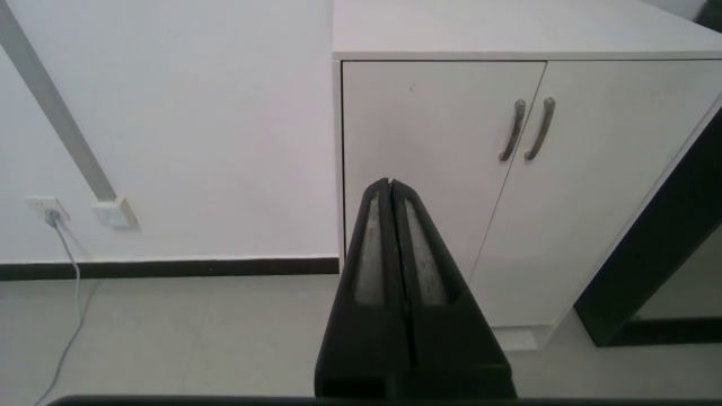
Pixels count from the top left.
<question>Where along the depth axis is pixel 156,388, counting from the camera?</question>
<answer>966 mm</answer>
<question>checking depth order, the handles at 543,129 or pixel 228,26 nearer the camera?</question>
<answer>The handles at 543,129</answer>
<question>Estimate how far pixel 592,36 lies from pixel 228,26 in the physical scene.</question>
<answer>644 mm</answer>
